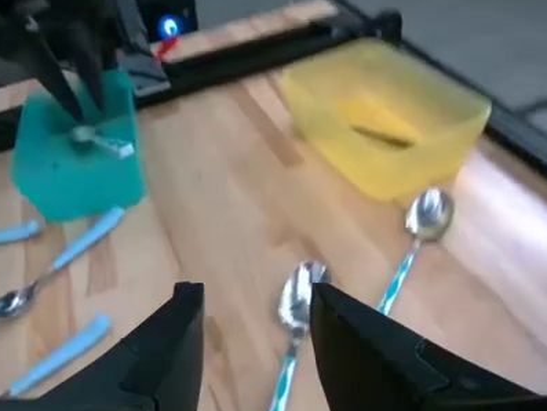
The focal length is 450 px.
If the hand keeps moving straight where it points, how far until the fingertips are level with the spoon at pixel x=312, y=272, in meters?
0.226
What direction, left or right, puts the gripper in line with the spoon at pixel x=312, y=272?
right
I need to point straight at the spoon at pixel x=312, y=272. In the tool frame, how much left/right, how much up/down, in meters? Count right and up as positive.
[0.058, -0.100]
